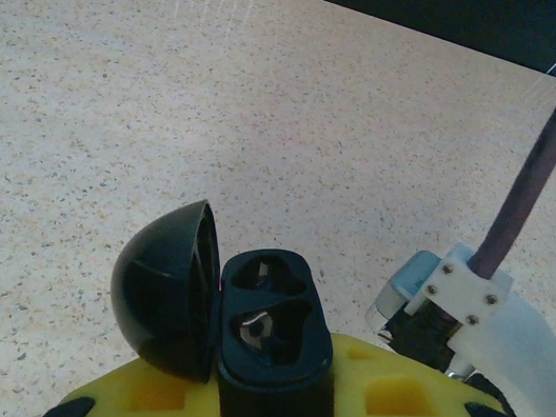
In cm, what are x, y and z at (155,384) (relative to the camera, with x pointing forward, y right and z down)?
(6.9, -2.1, 3.0)

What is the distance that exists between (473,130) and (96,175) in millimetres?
417

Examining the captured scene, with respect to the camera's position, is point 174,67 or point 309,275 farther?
point 174,67

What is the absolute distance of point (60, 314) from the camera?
22.1 cm

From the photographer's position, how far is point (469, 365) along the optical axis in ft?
0.436

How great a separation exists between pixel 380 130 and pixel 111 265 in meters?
0.292

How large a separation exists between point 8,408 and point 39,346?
29mm

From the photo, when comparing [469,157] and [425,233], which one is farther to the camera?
[469,157]

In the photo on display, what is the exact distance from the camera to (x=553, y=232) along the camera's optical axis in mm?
424

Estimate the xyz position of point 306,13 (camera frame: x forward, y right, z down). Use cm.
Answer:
(50.7, 3.6, -24.4)

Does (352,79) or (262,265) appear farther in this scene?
(352,79)

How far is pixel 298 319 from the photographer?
81 millimetres

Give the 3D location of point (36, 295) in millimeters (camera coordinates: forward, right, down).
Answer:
(222, -132, 48)

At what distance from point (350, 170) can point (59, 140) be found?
234mm

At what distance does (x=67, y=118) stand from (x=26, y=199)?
0.245ft

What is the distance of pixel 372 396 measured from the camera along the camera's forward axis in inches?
2.64

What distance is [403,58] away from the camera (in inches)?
20.72

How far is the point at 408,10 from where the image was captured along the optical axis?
569mm

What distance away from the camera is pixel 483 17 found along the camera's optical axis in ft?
1.922

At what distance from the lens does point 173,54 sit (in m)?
0.375

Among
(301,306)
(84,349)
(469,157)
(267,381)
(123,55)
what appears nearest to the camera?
(267,381)

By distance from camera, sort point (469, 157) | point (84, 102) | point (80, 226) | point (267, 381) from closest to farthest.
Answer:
point (267, 381)
point (80, 226)
point (84, 102)
point (469, 157)

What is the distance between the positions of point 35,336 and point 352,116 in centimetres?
32.9
